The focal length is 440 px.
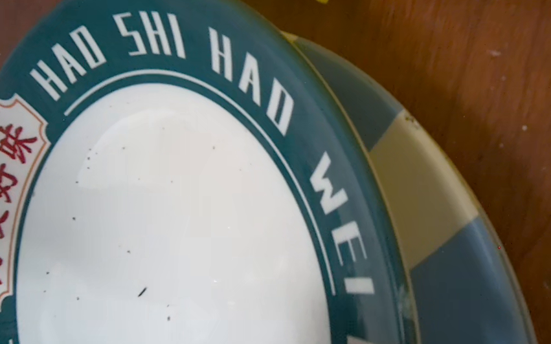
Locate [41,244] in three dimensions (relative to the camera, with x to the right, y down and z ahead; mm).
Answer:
(-95, 28, 194)

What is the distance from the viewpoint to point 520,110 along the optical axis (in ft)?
0.331

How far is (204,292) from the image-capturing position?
142 mm

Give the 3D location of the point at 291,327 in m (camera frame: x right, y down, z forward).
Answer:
(0.005, 0.041, 0.123)

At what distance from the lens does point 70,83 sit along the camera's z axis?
0.531 ft

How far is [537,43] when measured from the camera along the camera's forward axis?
99 millimetres

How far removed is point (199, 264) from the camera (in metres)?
0.143

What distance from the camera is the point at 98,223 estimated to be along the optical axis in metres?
0.174

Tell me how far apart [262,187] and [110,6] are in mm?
69

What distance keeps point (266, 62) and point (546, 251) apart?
0.262ft

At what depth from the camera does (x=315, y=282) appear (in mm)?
115

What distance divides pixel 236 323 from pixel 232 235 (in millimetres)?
25

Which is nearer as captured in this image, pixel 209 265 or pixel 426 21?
pixel 426 21

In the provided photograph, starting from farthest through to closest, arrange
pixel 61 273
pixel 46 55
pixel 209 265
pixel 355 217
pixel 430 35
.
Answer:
1. pixel 61 273
2. pixel 46 55
3. pixel 209 265
4. pixel 430 35
5. pixel 355 217

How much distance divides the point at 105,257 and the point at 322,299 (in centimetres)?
9.5

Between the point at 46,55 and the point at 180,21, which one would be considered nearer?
the point at 180,21

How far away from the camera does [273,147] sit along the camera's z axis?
0.116 meters
